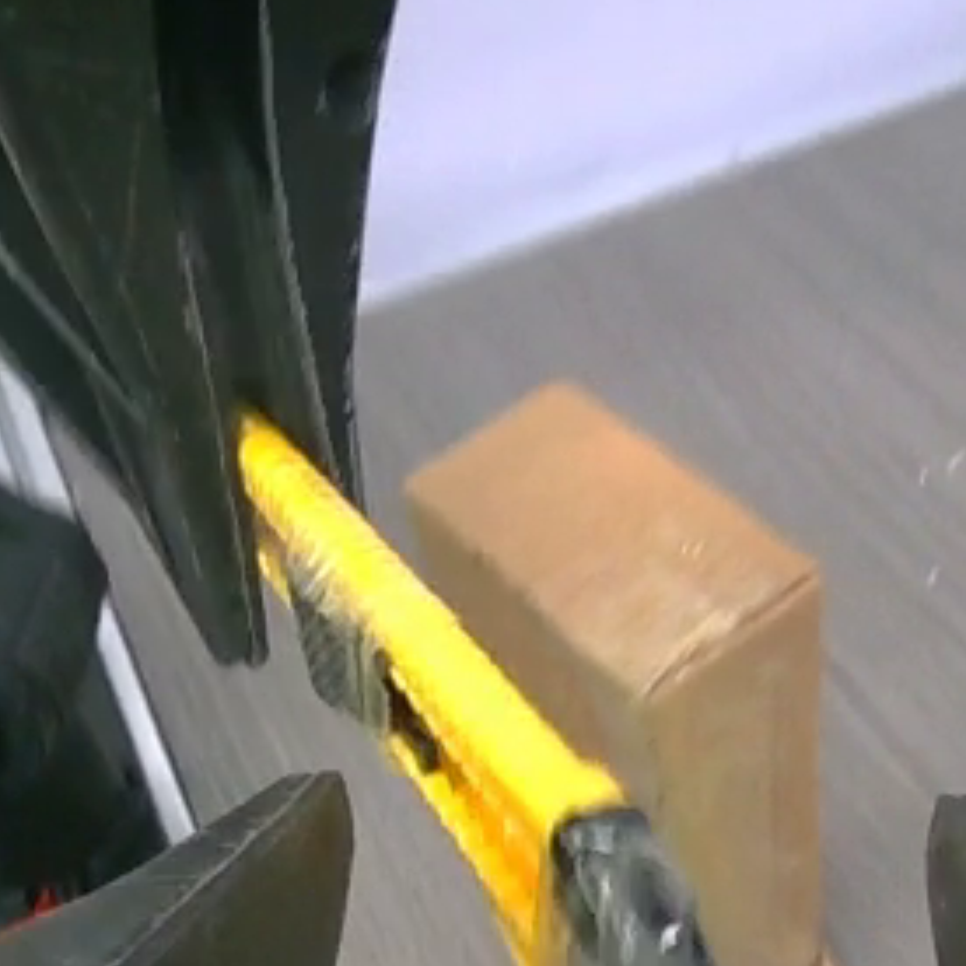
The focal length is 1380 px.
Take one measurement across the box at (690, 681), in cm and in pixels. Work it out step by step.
True span ≈ 15.2 cm
Edge pixels: (515, 411), (820, 880)
Apparent span = √((820 - 515)² + (880 - 411)²) = 559 px
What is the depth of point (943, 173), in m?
0.706
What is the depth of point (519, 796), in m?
0.123
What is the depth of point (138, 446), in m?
0.185
